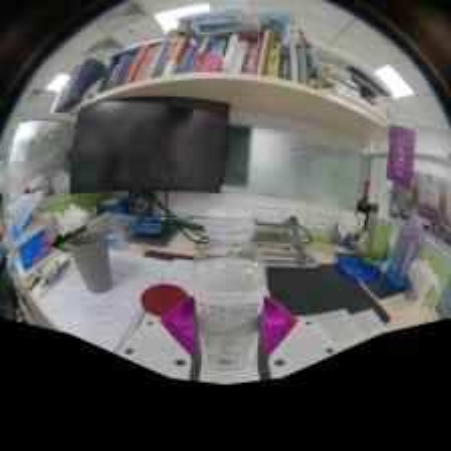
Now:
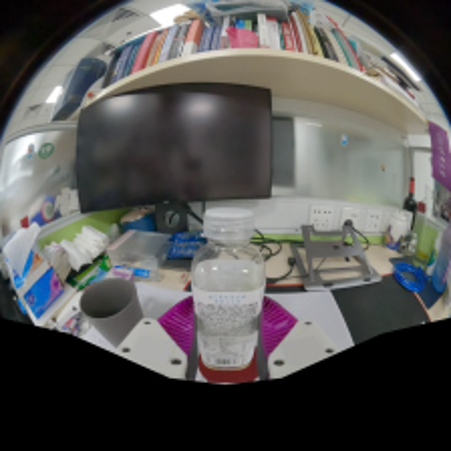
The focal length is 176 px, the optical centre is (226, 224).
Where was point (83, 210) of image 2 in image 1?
[72, 191]
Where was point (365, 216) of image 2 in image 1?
[311, 214]
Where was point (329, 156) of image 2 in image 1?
[278, 161]
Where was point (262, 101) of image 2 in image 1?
[220, 115]
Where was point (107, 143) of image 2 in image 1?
[99, 139]
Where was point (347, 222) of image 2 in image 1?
[291, 218]
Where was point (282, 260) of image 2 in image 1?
hidden
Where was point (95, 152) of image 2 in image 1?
[89, 144]
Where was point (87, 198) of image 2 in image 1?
[77, 181]
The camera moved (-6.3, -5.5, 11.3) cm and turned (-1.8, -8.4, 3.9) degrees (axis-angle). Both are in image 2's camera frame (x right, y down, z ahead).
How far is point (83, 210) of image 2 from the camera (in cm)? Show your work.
In image 1: (72, 191)
Lens distortion: too large to triangulate
Depth ≈ 37.8 cm
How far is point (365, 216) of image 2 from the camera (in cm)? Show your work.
In image 1: (311, 214)
Lens distortion: too large to triangulate
Depth ≈ 46.7 cm
